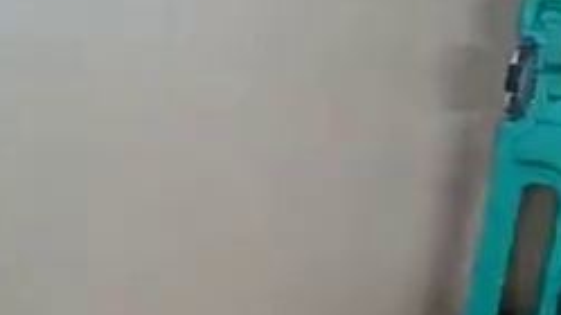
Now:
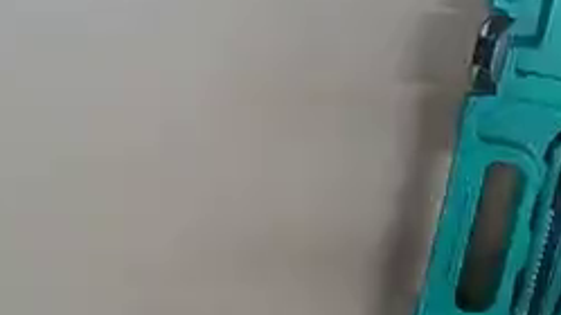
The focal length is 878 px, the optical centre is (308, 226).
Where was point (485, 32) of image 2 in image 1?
[515, 60]
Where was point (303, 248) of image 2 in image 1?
[349, 271]
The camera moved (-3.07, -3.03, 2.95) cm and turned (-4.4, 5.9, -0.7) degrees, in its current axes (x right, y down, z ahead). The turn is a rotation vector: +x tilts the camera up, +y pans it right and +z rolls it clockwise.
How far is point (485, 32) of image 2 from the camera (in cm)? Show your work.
Same point in image 1: (515, 60)
Lens distortion: small
Without the rotation = (515, 60) rotated by (4.4, -5.9, 0.7) degrees = (427, -5)
Shift in x = 427 - 485 = -58 px
Pixels from centre = 427 - 308 = 119 px
Depth = (focal length * move right - pixels from centre * move ahead) / shift = (878 * (-3.07) - 119 * 2.95) / (-58) = (-2695.46 - 351.05) / (-58) = -3046.51 / (-58) = 52.5 cm
